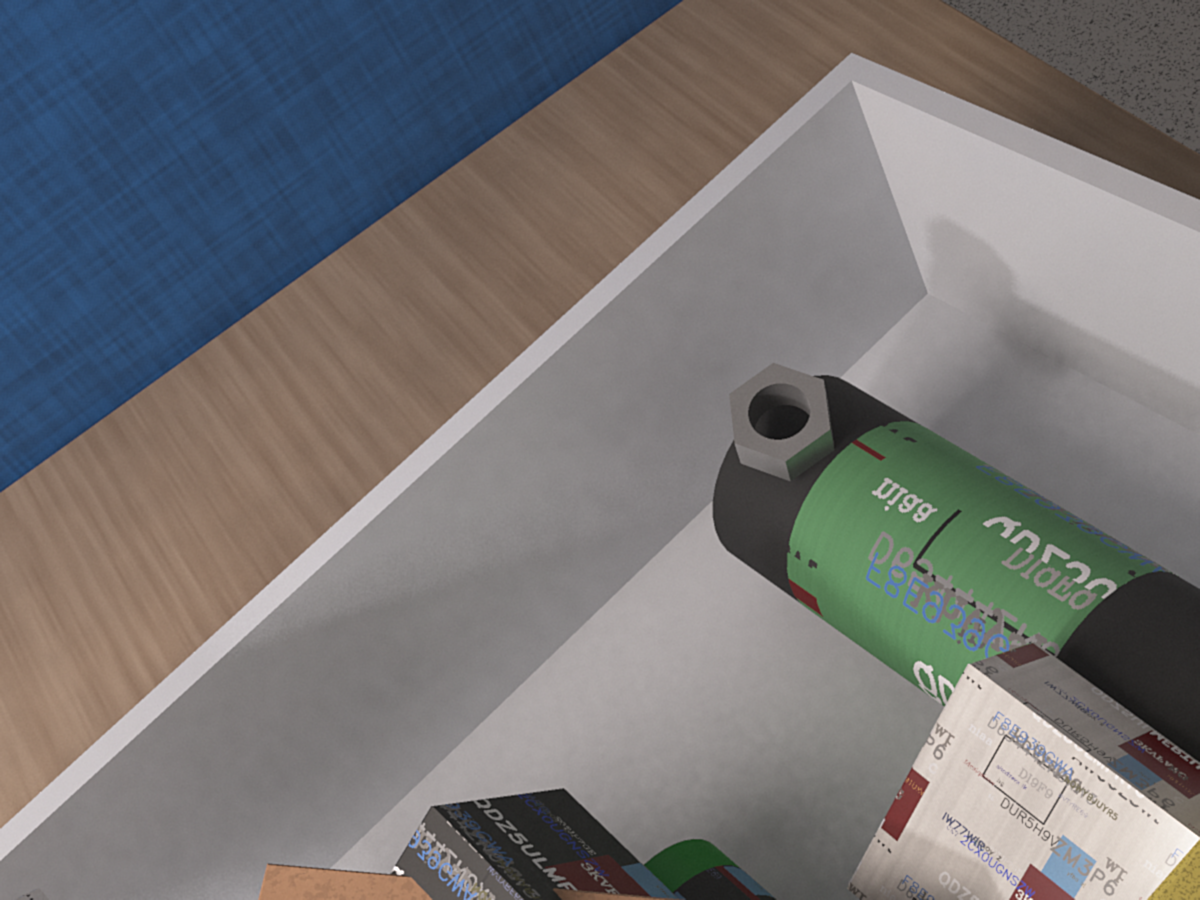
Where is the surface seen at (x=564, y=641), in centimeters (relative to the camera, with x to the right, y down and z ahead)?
(-1.4, 7.4, 75.2)

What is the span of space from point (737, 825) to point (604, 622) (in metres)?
0.110

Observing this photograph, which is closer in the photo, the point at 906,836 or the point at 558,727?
the point at 906,836

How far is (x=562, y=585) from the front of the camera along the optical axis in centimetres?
73.7

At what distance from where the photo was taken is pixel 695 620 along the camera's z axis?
2.414 ft

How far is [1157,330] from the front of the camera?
0.673 meters

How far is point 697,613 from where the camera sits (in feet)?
2.420

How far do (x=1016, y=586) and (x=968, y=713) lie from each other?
0.069m

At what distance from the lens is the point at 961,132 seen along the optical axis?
2.227ft

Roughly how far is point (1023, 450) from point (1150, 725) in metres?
0.186

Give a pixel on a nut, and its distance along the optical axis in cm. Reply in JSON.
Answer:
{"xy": [769, 396], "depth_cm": 66.5}

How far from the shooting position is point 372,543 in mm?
668

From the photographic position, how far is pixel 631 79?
96.2cm

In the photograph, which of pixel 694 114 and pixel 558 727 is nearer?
pixel 558 727

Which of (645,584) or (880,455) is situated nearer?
(880,455)

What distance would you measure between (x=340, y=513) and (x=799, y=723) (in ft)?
0.821

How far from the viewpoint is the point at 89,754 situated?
64.3 centimetres

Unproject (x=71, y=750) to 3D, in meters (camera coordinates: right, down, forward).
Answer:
(-0.221, 0.126, 0.817)
